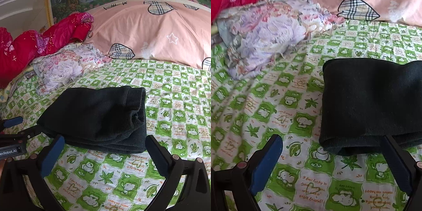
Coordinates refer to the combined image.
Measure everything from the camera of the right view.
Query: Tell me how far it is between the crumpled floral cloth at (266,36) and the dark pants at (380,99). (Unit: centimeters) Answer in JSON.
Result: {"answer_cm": 34.4}
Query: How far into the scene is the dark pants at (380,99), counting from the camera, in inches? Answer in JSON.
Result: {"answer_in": 6.5}
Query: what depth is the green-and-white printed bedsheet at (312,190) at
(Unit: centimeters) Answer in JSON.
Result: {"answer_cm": 14.5}
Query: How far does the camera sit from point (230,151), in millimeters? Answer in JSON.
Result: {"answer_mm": 191}
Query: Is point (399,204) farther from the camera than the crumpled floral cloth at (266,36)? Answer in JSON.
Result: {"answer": false}
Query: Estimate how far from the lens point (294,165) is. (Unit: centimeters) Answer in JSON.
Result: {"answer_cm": 17.4}
